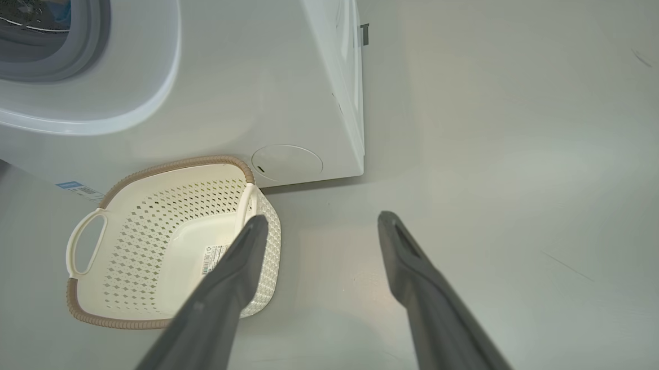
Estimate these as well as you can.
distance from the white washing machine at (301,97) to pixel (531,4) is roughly 23in
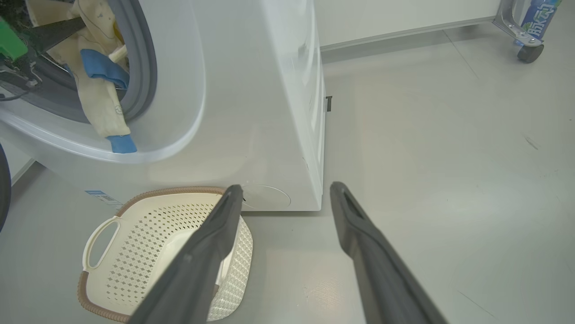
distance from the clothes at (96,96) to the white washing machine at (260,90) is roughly 10in
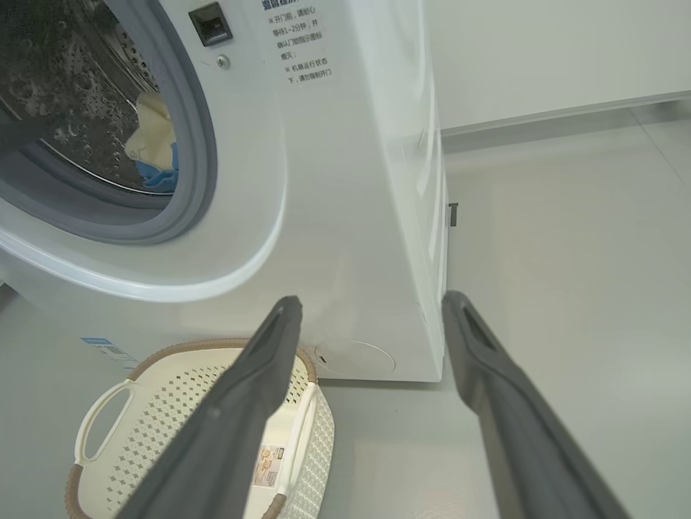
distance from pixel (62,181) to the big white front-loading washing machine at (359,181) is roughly 15in
